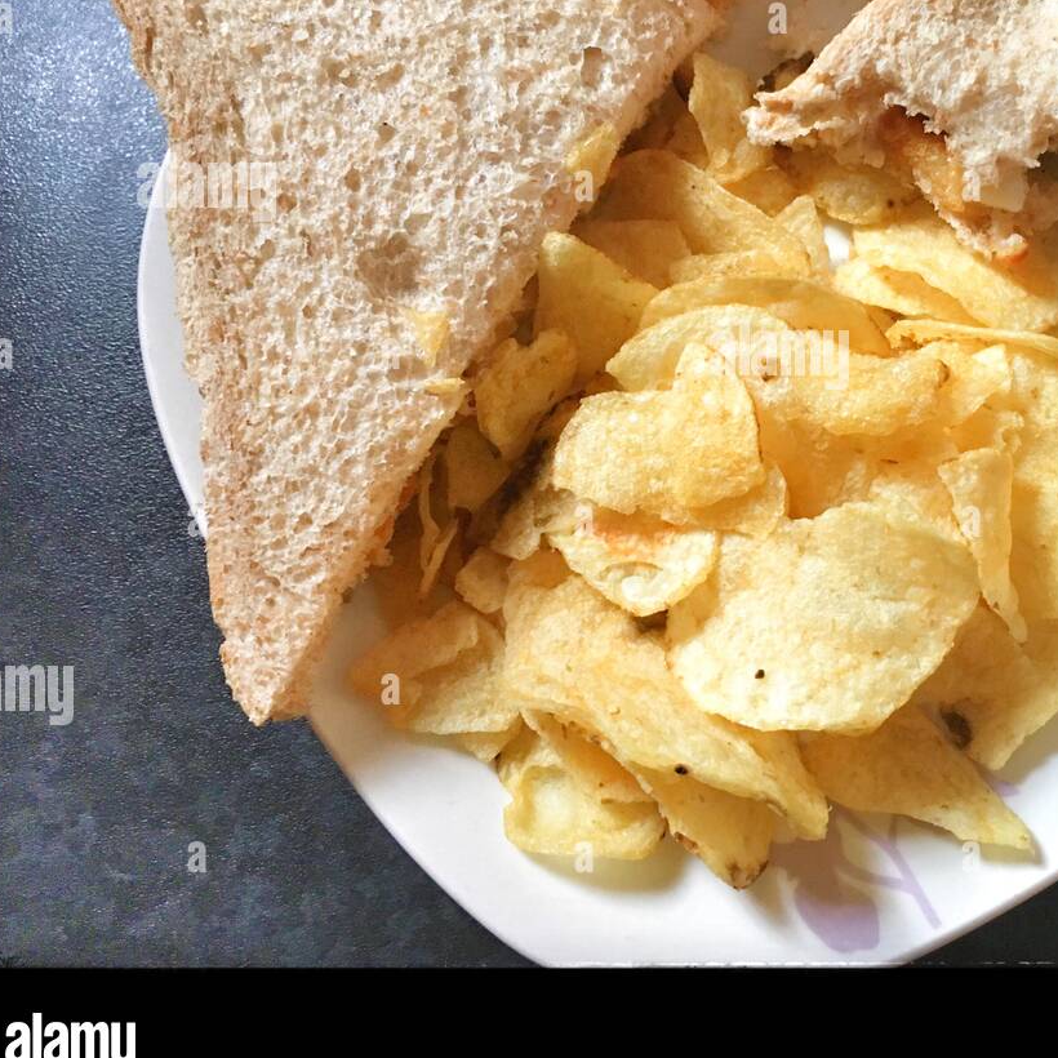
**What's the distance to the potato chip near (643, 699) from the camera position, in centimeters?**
The distance from the camera to the potato chip near (643, 699) is 26.2 centimeters.

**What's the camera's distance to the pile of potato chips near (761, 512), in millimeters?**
The distance between the lens and the pile of potato chips near (761, 512) is 263 millimeters.

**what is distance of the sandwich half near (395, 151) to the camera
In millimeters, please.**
Along the camera's viewing axis, the sandwich half near (395, 151) is 278 millimeters out.

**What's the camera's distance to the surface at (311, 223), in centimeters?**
From where the picture was taken, the surface at (311, 223) is about 27.8 centimeters away.

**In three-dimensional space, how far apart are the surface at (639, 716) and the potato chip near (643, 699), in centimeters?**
In the real scene, the surface at (639, 716) and the potato chip near (643, 699) are separated by 0.3 centimeters, point to point.

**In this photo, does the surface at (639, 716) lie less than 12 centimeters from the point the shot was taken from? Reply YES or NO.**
NO

